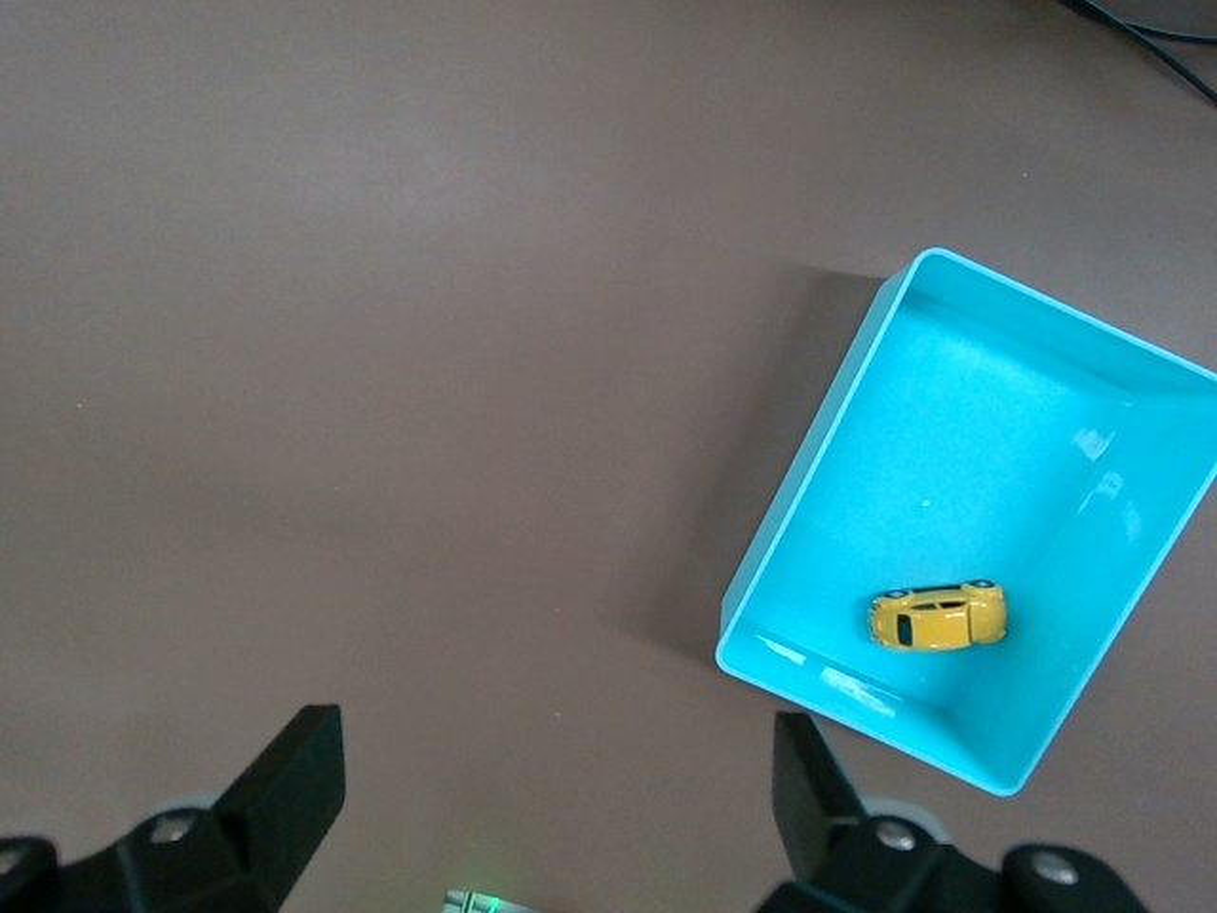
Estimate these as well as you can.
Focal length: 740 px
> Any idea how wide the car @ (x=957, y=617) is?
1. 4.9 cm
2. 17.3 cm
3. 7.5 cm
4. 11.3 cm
1. 4.9 cm
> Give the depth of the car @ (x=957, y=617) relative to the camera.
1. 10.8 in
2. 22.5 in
2. 22.5 in
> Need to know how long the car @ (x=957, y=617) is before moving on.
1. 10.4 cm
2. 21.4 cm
1. 10.4 cm
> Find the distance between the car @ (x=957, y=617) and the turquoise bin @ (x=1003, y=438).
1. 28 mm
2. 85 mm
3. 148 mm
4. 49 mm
3. 148 mm
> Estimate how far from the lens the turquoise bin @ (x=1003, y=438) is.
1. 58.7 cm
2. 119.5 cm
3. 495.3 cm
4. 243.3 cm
1. 58.7 cm
